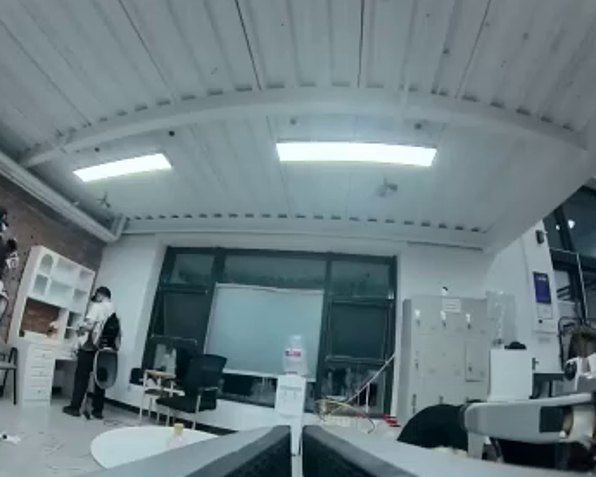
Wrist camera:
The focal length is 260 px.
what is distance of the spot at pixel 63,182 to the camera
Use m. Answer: It's about 2.98 m away.
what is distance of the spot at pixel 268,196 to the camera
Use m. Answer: It's about 3.21 m away.
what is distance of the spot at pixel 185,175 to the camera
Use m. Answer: It's about 2.93 m away.
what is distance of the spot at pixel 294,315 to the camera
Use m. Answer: It's about 3.39 m away.
